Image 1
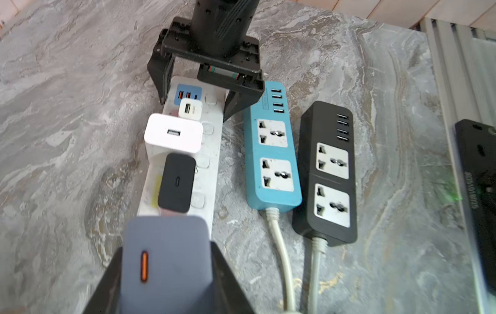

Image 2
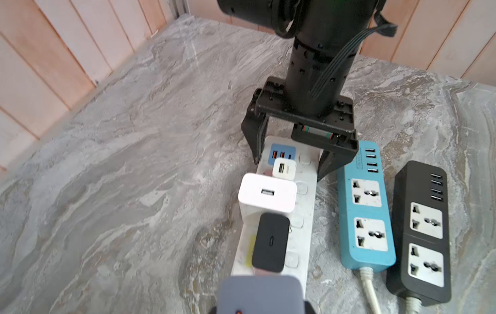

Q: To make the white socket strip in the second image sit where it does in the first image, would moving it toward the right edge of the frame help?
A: no
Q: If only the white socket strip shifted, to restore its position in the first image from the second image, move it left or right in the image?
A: left
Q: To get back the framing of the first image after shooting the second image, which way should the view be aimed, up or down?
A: down
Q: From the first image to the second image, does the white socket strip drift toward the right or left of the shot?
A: right
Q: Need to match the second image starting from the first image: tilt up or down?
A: up
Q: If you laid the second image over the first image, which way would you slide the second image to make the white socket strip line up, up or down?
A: up
